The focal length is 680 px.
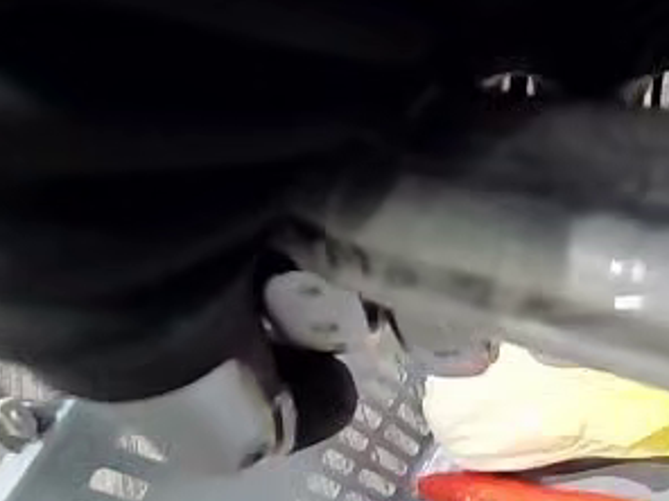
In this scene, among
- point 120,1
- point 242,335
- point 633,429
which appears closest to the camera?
point 120,1

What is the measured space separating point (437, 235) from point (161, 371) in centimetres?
3.8

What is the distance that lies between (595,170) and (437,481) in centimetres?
31.2

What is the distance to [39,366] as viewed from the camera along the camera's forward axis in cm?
8.7

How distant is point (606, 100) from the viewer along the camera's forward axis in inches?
2.83

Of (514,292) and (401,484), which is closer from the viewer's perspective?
(514,292)

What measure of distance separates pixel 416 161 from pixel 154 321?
0.111ft

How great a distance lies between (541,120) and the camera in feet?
0.237

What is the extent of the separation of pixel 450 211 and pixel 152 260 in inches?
1.18

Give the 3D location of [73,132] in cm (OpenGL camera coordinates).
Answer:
(-1.9, 0.8, -5.8)

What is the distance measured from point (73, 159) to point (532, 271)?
0.041 meters

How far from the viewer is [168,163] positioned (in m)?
0.064

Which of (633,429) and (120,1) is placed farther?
(633,429)

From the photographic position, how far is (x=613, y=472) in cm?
31.3

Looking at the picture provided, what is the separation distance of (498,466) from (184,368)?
0.274 meters

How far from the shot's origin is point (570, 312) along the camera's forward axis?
0.064 metres

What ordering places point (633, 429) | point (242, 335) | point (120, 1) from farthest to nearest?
point (633, 429) → point (242, 335) → point (120, 1)

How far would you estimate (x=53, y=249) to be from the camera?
0.067 meters

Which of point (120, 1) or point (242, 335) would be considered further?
point (242, 335)

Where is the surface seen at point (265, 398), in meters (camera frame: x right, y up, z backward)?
(-0.010, -0.021, -0.096)

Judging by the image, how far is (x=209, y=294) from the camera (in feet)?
0.268

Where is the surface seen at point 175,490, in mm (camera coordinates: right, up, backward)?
(-62, -93, -266)

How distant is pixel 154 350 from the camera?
83 mm
